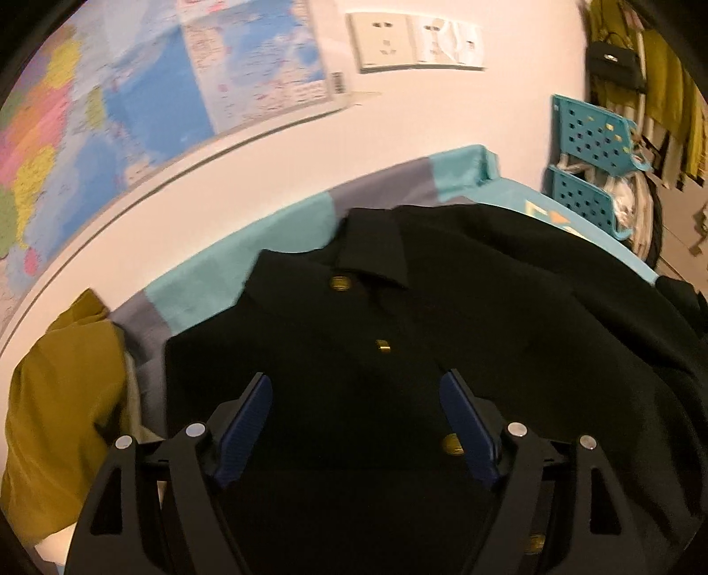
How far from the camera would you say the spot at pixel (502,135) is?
39.1 cm.
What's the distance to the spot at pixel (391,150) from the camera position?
31.9 cm.
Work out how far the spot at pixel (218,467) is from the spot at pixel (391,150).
37.0 cm.
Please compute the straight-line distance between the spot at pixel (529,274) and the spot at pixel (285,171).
27.2 cm.
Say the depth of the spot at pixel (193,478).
5.0 cm.
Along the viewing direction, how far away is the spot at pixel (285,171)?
27.2 cm.
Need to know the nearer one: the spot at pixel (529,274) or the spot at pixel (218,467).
The spot at pixel (218,467).
